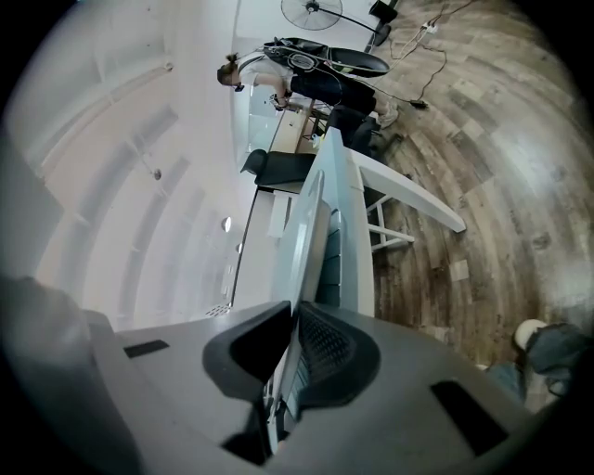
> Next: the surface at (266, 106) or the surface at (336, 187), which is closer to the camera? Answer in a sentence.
In the depth comparison of the surface at (266, 106) and the surface at (336, 187), the closer one is the surface at (336, 187).
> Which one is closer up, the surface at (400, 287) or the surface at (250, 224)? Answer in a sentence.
Comparing the surface at (400, 287) with the surface at (250, 224), the nearer to the camera is the surface at (400, 287).
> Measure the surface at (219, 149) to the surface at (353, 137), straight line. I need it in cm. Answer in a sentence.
The Euclidean distance from the surface at (219, 149) to the surface at (353, 137) measures 344.0 centimeters.
